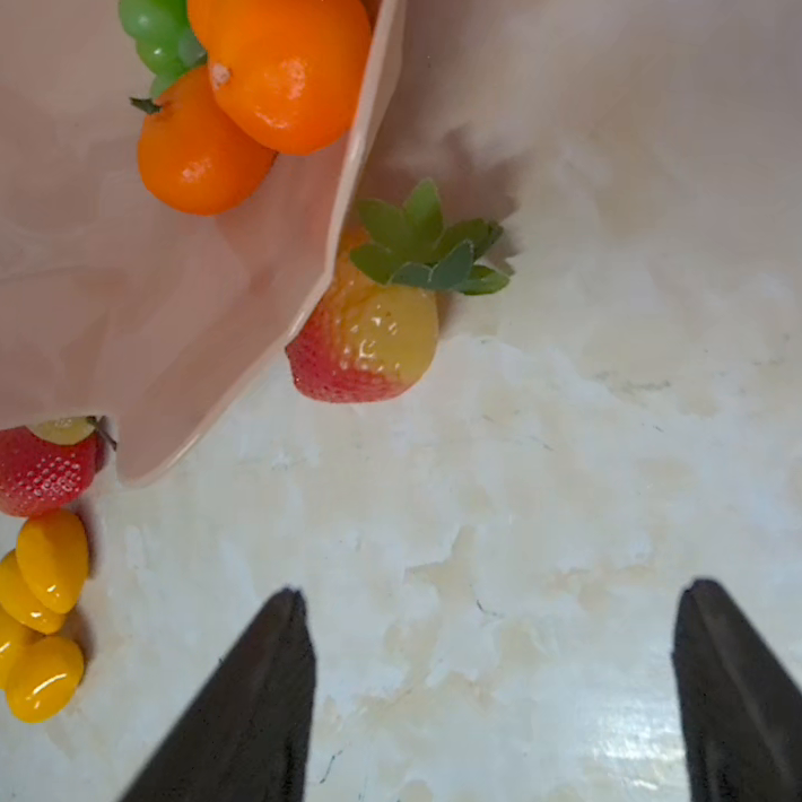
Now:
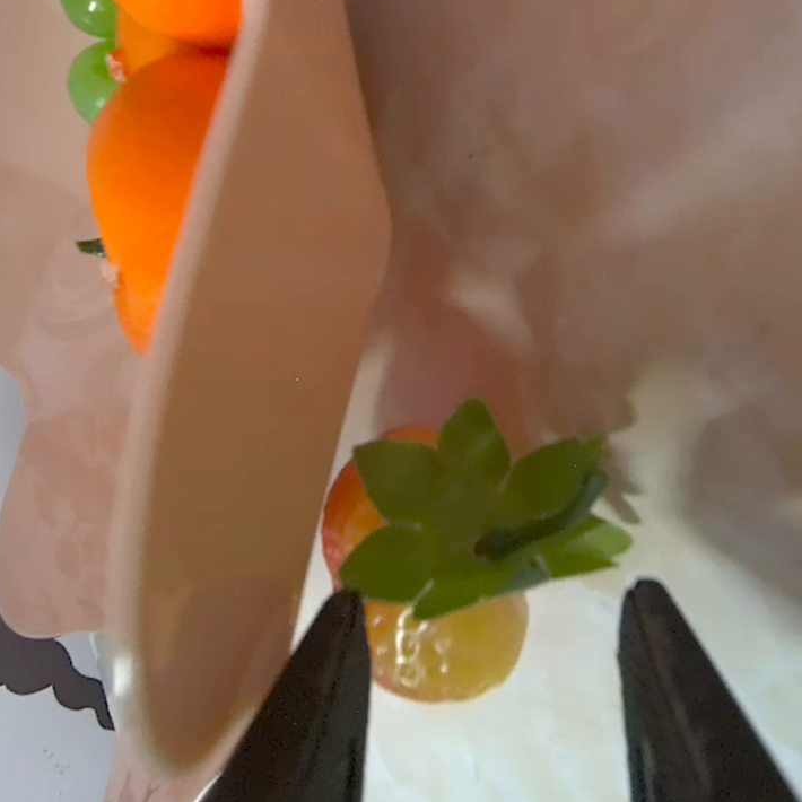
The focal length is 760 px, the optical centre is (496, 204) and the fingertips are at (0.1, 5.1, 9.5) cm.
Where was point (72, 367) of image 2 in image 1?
[42, 247]
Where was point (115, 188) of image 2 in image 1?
[256, 7]
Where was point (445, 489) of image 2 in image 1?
[404, 235]
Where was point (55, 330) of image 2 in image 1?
[22, 221]
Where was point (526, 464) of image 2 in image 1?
[451, 230]
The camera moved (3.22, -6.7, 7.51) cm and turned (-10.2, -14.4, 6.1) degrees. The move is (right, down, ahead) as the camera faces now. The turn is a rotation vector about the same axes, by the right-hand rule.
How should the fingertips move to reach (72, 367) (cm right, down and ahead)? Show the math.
Match in image 1: (42, 247)
Lens distortion: small
Corrected for the turn = (42, 247) rotated by (10.2, 14.4, -6.1) degrees = (271, 147)
Disparity in y = 147 − 367 = -220 px
Pixels from centre = 147 − 204 = -57 px
Depth = (focal length × move down − pixels from centre × move ahead) ÷ disparity = (760 × (-6.7) − (-57) × 7.51) ÷ (-220) = (-5092 − (-428.07)) ÷ (-220) = -4663.93 ÷ (-220) = 21.2 cm
Right of the camera ≈ -11.8 cm
Down from the camera ≈ 4.3 cm
From the fingertips = (right, down, depth) − fingertips = (-11.8, 4.3, 21.2) − (0.1, 5.1, 9.5) = (-11.9, -0.8, 11.7) cm
Would the fingertips close on that exact spot? no
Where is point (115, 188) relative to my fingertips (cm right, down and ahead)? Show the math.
Match in image 1: (256, 7)
Lens distortion: small
Corrected for the turn = (256, 7) rotated by (10.2, 14.4, -6.1) degrees = (420, -115)
Disparity in x = 420 − 115 = 305 px
Pixels from centre = 420 − 496 = -76 px
Depth = (focal length × move right − pixels from centre × move ahead) ÷ disparity = (760 × 3.22 − (-76) × 7.51) ÷ 305 = (2447.2 − (-570.76)) ÷ 305 = 3017.96 ÷ 305 = 9.9 cm
Right of the camera = (x − centre x) × depth ÷ focal length = (115 − 496) × 9.9 ÷ 760 = -5.0 cm
Down from the camera = (y − centre y) × depth ÷ focal length = (188 − 204) × 9.9 ÷ 760 = -0.2 cm
From the fingertips = (right, down, depth) − fingertips = (-5.0, -0.2, 9.9) − (0.1, 5.1, 9.5) = (-5.1, -5.3, 0.4) cm
Would the fingertips close on that exact spot? no
